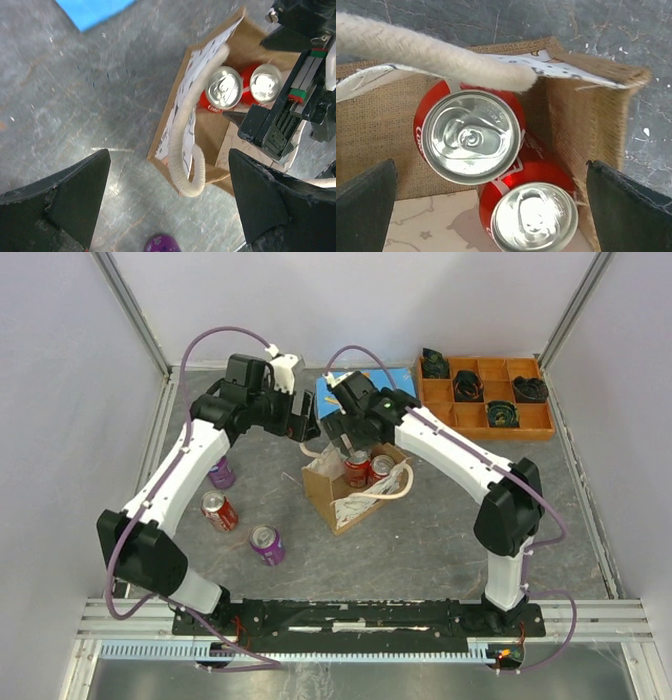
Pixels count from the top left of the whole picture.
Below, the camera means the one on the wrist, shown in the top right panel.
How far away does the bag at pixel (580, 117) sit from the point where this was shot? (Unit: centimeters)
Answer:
18.4
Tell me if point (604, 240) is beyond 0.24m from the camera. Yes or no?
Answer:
no
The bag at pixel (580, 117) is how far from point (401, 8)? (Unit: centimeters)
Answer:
17.1
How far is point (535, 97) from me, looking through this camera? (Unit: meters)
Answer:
0.282
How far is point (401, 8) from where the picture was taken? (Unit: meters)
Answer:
0.264
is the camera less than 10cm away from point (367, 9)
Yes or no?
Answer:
no
